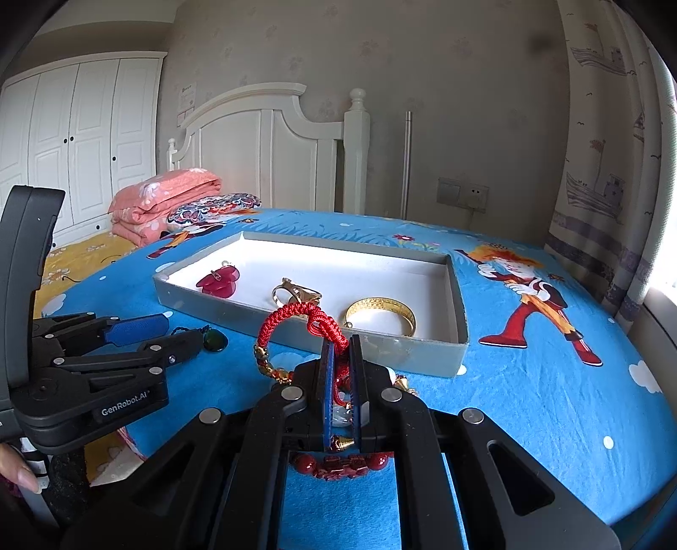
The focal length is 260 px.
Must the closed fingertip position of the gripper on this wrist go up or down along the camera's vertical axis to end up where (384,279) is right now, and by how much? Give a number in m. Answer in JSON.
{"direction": "up", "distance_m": 0.037}

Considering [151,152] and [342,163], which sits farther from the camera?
[151,152]

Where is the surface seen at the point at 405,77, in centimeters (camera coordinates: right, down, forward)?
(23.1, -72.0, 70.0)

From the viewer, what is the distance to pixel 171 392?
0.141m

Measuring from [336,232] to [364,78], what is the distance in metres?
0.738

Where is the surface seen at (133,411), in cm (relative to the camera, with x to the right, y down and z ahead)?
(-9.3, 5.9, 7.8)

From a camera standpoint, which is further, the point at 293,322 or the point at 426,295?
the point at 426,295

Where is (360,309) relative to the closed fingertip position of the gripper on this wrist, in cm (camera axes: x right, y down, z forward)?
(1.7, -1.0, 10.5)

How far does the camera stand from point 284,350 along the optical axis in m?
0.194

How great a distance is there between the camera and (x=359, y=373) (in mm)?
89

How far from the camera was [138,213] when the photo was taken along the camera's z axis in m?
0.903

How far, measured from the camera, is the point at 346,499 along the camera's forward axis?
0.301ft

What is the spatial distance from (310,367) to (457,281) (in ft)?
0.614

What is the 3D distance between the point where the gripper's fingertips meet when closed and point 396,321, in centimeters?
10.7

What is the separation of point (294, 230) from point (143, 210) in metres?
0.931

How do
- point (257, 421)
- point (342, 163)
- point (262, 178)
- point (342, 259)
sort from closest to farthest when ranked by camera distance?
point (257, 421) < point (342, 259) < point (342, 163) < point (262, 178)

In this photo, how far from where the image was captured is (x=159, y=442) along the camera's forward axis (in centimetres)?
10.4

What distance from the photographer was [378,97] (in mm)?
780

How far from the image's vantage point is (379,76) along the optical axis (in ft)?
2.431

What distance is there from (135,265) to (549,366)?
1.824 feet

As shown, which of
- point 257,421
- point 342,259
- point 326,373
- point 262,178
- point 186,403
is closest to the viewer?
point 257,421

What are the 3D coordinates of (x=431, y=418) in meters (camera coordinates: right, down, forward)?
(0.026, 0.040, 0.065)

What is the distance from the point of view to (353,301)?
10.06 inches

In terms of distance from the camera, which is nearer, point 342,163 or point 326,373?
point 326,373

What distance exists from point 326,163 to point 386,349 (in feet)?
3.012

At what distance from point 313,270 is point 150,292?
0.696 ft

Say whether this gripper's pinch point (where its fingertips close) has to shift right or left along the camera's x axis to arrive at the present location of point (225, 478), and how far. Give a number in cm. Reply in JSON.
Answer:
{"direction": "left", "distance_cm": 3.3}
